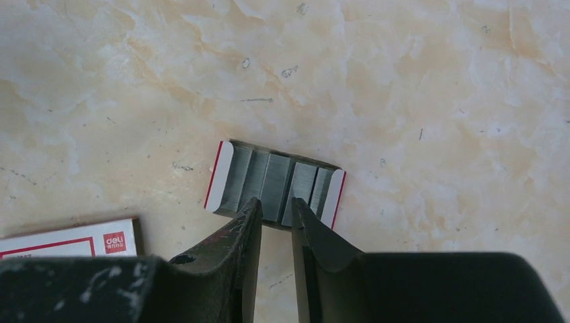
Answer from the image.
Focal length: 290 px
i need the depth for point x=304, y=124
Use a full sentence.
=> In camera coordinates, point x=304, y=124 has a depth of 6.8 in.
Point x=552, y=78 — depth? Use a full sentence.
=> Point x=552, y=78 is at a depth of 7.7 in.
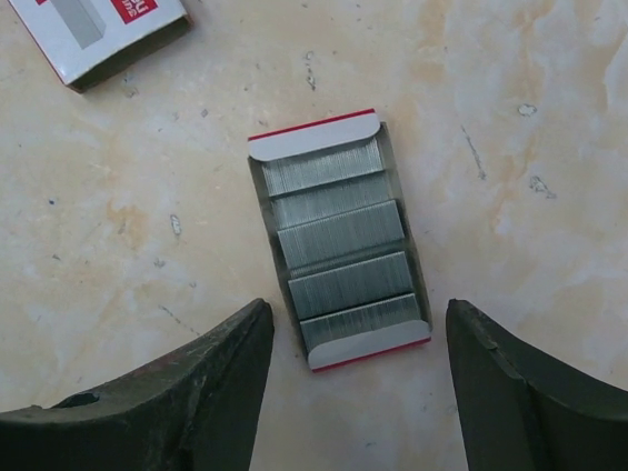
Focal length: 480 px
i need the depth for point x=386, y=64
Use a full sentence.
=> In camera coordinates, point x=386, y=64 has a depth of 5.8 in.
Point x=586, y=223 — depth? Use a full sentence.
=> Point x=586, y=223 is at a depth of 5.9 in.
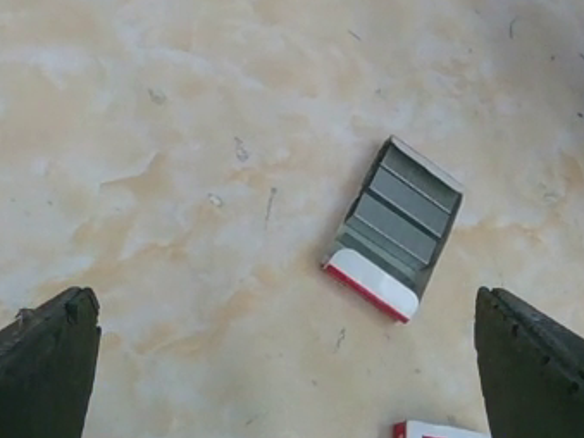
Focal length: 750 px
i need the depth for point x=350, y=109
Use a full sentence.
=> In camera coordinates, point x=350, y=109 has a depth of 12.7 in.
Point x=245, y=376 — depth? Use a full sentence.
=> Point x=245, y=376 is at a depth of 10.0 in.
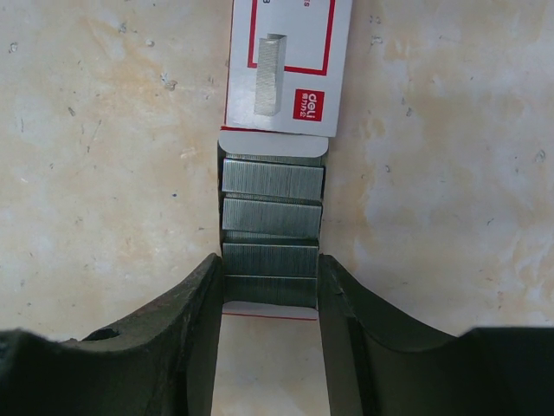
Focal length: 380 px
i need the depth for point x=320, y=261
Use a full sentence.
=> In camera coordinates, point x=320, y=261 has a depth of 5.2 in.
Point x=380, y=183 — depth? Use a full sentence.
=> Point x=380, y=183 is at a depth of 5.7 in.
